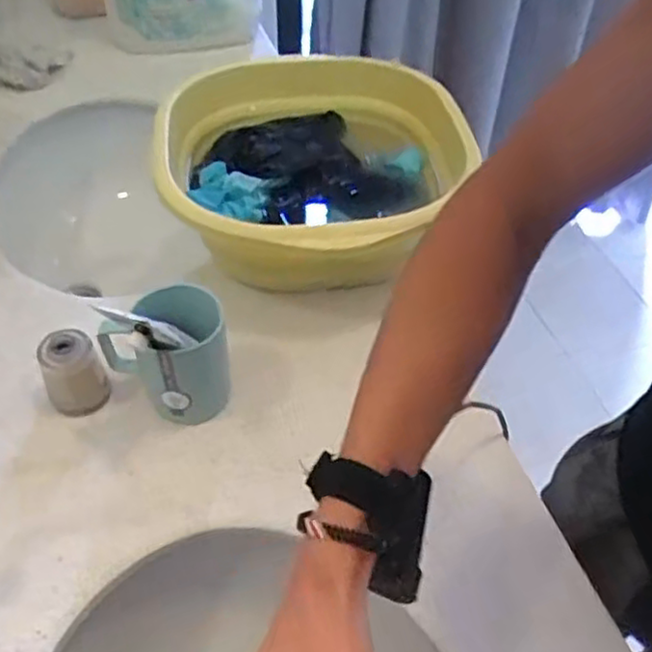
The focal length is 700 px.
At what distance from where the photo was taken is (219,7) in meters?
1.145

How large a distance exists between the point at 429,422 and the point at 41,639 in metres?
0.339

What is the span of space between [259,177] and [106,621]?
18.35 inches

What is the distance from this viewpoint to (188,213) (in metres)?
0.645

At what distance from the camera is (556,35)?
1.563 metres

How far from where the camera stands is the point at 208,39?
1145 millimetres

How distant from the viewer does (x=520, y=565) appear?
0.550 metres

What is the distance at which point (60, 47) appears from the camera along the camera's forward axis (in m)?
1.103

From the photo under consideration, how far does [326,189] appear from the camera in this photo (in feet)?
2.540

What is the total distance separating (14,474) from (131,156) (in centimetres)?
59.3

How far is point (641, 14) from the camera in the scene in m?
0.327

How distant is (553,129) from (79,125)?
2.696ft

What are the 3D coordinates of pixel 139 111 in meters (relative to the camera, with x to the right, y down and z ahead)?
(-0.277, -0.318, 1.046)

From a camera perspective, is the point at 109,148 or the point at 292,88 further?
the point at 109,148

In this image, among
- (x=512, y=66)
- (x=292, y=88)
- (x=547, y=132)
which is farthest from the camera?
(x=512, y=66)

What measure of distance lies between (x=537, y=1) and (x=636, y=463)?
3.889 feet

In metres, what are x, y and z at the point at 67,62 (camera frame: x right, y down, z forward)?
(-0.399, -0.407, 1.091)

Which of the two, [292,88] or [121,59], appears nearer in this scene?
[292,88]

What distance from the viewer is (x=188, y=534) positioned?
56.8 centimetres

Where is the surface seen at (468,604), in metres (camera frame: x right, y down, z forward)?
(0.110, 0.215, 0.533)

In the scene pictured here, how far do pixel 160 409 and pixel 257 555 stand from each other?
0.159m

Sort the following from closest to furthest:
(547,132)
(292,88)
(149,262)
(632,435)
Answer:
(547,132) → (632,435) → (292,88) → (149,262)
